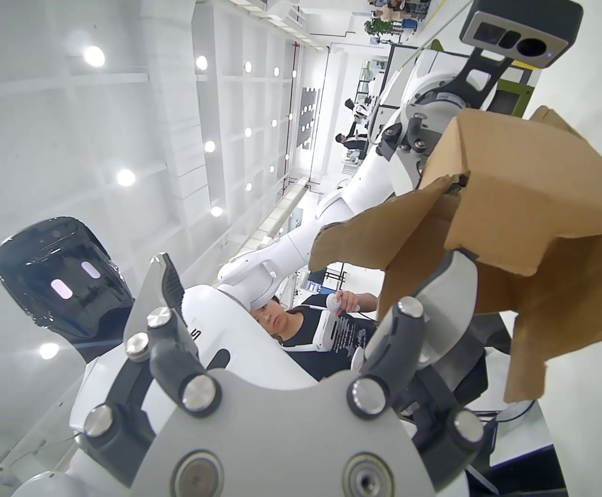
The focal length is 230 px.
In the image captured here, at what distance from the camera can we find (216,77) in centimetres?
427.1

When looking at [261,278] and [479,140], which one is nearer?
[479,140]

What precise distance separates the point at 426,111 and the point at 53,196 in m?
4.368

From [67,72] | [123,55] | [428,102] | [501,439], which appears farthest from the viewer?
[123,55]

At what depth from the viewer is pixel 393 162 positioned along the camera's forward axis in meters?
0.177

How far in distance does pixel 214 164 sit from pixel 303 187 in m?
2.789

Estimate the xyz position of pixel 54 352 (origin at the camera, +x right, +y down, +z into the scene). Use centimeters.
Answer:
(-347.0, 164.8, 310.5)

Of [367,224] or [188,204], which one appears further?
[188,204]

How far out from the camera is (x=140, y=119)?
3.665 metres

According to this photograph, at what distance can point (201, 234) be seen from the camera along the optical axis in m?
5.223

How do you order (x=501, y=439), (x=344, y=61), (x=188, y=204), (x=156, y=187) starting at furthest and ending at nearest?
1. (x=344, y=61)
2. (x=188, y=204)
3. (x=156, y=187)
4. (x=501, y=439)

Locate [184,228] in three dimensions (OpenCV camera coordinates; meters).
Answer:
(-2.257, -0.253, 4.800)

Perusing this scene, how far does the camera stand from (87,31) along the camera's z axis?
2662 mm

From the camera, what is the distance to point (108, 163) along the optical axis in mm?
3459

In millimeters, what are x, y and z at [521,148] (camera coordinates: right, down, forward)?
(119, -47, 103)

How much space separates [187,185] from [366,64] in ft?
16.778

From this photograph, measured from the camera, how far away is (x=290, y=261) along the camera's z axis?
54.8cm

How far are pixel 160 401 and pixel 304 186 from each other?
689.8 cm

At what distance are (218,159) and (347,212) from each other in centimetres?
508.6

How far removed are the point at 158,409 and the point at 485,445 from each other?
2.951 ft

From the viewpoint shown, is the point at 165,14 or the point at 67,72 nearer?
the point at 67,72

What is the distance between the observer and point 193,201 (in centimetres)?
481.6

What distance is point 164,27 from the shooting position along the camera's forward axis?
11.092ft
